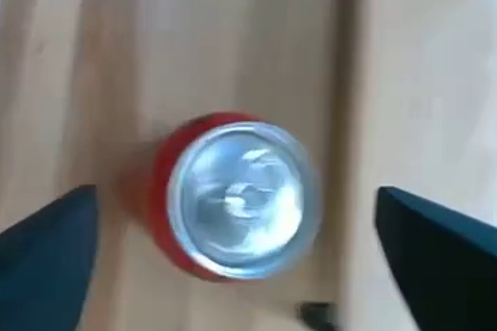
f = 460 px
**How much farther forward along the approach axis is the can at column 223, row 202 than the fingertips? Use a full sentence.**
Projected onto the approach axis, the distance from the fingertips to the can at column 223, row 202 comes to 1.8 inches.

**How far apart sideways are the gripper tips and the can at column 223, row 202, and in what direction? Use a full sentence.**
The sideways correction needed to align the end effector with the can at column 223, row 202 is 0.2 inches to the left.

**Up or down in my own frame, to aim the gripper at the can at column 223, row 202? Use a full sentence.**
In the gripper's own frame, the vertical direction toward the can at column 223, row 202 is down.

